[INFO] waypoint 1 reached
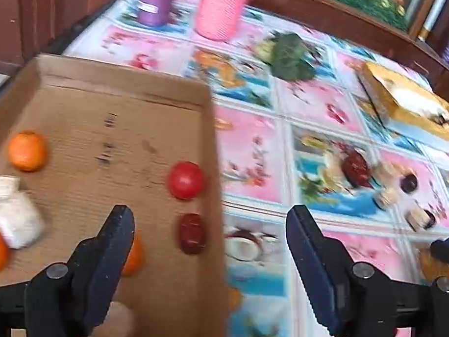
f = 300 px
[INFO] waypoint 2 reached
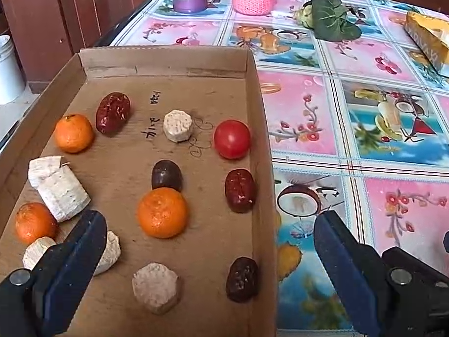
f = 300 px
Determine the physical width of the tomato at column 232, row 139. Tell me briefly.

Best guess: 3.0 centimeters.

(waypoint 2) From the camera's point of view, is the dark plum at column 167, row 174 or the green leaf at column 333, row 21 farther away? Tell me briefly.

I'd go with the green leaf.

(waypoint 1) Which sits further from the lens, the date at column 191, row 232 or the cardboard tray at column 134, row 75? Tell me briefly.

The cardboard tray lies farther out.

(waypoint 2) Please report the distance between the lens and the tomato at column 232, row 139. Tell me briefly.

23.4 centimeters or so.

